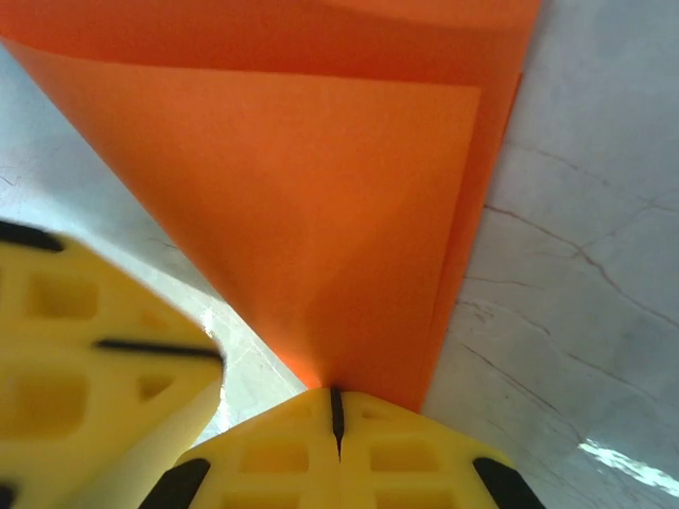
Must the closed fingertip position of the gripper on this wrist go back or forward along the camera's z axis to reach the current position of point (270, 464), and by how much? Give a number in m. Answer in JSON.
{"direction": "back", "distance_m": 0.021}

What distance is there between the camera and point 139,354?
2.65 inches

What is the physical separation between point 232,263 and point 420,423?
47mm

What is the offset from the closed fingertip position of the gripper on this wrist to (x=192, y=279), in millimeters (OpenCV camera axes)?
(-36, -29, 8)

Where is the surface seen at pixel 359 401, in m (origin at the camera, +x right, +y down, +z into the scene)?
(0.005, 0.029, 0.082)

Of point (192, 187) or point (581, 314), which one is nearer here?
point (581, 314)

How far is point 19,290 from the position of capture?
0.063 metres

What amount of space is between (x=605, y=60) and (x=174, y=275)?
0.314 feet

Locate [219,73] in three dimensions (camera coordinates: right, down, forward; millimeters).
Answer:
(-18, -29, 65)

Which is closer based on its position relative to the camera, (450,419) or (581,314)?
(581,314)

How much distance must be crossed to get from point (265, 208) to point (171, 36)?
0.032 metres

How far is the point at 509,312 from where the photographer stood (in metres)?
0.062

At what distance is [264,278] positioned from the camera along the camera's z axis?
0.082 metres

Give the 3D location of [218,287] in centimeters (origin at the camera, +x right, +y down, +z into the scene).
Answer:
(-2.5, 0.7, 9.1)

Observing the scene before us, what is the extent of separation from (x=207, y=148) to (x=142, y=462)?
5.2cm

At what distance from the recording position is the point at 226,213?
79mm

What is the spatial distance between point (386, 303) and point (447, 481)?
0.090 ft

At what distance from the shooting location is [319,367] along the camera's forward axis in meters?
0.087

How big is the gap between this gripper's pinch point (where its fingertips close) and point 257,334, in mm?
26

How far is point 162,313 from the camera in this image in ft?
0.250

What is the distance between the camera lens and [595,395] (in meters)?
0.061

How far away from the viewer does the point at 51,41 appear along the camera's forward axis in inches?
3.01

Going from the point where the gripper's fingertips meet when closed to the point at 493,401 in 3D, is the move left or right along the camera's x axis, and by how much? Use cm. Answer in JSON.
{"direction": "right", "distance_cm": 2.6}
